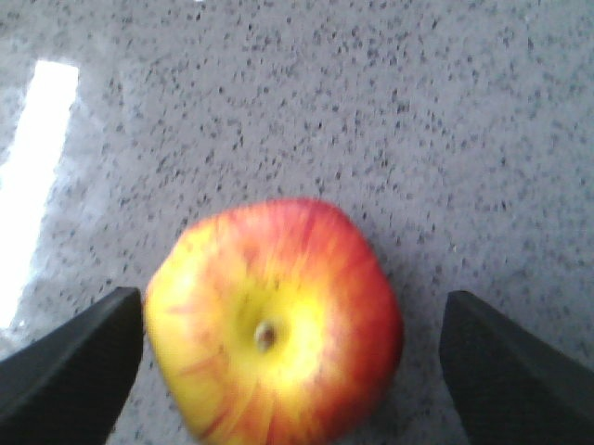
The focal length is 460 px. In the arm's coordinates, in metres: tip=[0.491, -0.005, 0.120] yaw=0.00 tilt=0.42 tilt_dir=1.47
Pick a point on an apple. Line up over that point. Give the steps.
Apple: at (273, 317)
Going straight down, the gripper lands at: (297, 320)
Gap right in the picture: about -0.006 m
Gap up in the picture: about 0.001 m
Picture right, in the arm's axes = (cos(yaw), sin(yaw)) = (cos(0.00), sin(0.00)) = (1.000, 0.000)
Picture up, in the arm's axes = (-sin(yaw), cos(yaw)) = (0.000, 1.000)
Move = gap right * picture right + gap up * picture up = -0.006 * (1.000, 0.000) + 0.001 * (0.000, 1.000) = (-0.006, 0.001) m
Target = tip + move = (0.491, -0.005) + (-0.006, 0.001) = (0.485, -0.004) m
Length of the move = sqrt((-0.006)^2 + 0.001^2) = 0.006 m
Lined up already (within 0.02 m)? 0.006 < 0.02, so yes
